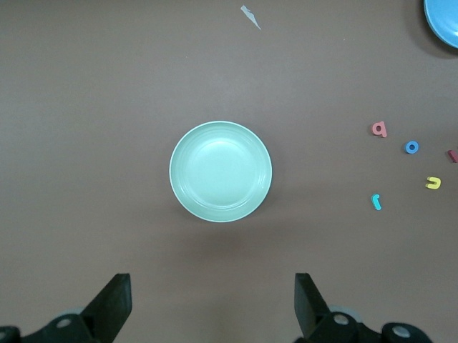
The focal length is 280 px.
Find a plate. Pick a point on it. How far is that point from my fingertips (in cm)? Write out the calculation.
Where the fingertips would meet: at (213, 279), depth ≈ 16.4 cm
Plate: at (220, 171), depth ≈ 55.1 cm
Forward = object depth − fingertip depth = 55.1 − 16.4 = 38.7 cm
Right of the fingertips ≈ -1.2 cm
Down from the fingertips ≈ -6.9 cm
Distance = √(forward² + right² + down²) = √(38.7² + (-1.2)² + (-6.9)²) = 39.3 cm
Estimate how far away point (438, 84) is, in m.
0.531
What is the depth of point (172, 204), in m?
0.568
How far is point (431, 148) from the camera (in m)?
0.548
